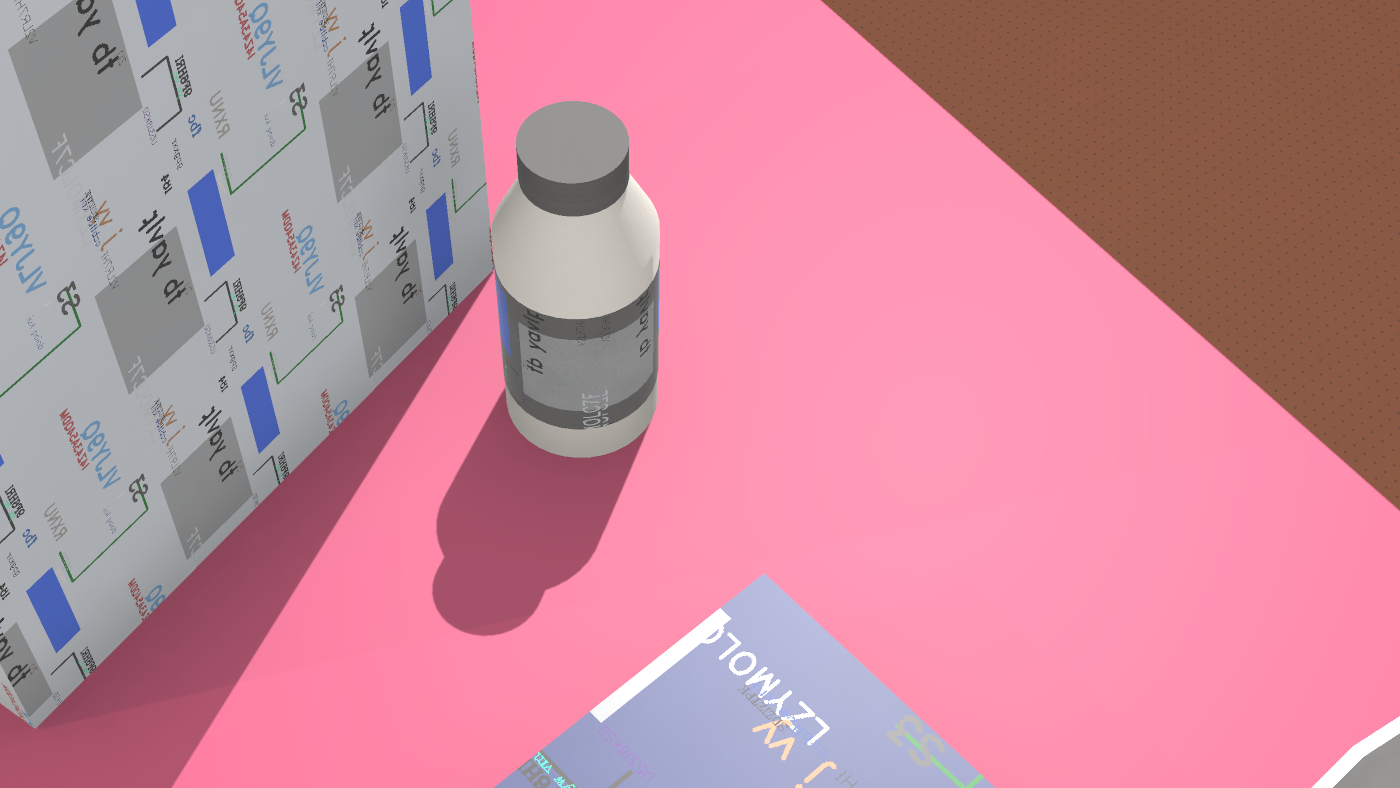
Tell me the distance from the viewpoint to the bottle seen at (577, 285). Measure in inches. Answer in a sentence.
The picture puts the bottle seen at (577, 285) at a depth of 21.1 in.

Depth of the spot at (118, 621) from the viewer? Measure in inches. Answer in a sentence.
From the viewpoint of this photo, the spot at (118, 621) is 21.7 in away.

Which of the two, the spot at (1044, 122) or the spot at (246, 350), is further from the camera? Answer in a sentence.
Of the spot at (1044, 122) and the spot at (246, 350), the one sitting further away is the spot at (1044, 122).

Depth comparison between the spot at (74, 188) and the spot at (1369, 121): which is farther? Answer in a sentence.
Seen from the camera, of the spot at (74, 188) and the spot at (1369, 121) the further one is the spot at (1369, 121).

